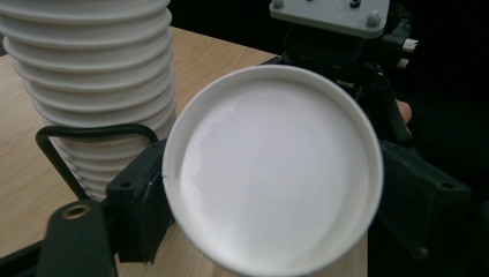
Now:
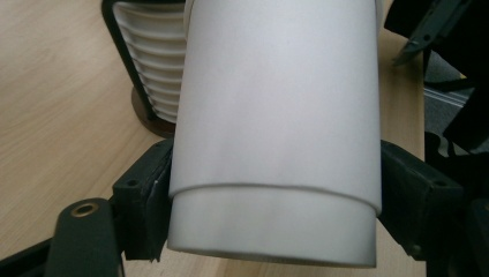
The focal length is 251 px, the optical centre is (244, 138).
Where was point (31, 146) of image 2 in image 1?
out of view
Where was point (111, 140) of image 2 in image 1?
hidden
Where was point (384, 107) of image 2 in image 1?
hidden
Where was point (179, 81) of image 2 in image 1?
hidden
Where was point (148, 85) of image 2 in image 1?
[88, 191]
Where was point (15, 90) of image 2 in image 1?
out of view
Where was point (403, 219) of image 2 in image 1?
on the gripper
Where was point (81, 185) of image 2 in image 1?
out of view
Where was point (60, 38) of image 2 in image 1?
[24, 129]
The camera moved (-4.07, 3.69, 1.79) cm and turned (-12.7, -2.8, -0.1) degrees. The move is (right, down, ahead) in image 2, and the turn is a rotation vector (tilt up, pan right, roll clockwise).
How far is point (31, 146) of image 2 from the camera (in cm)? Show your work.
In image 1: out of view, so can't triangulate
Depth by eye ≈ 21.3 cm
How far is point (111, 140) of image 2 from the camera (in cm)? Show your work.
In image 1: hidden, so can't triangulate
Depth by eye ≈ 22.3 cm
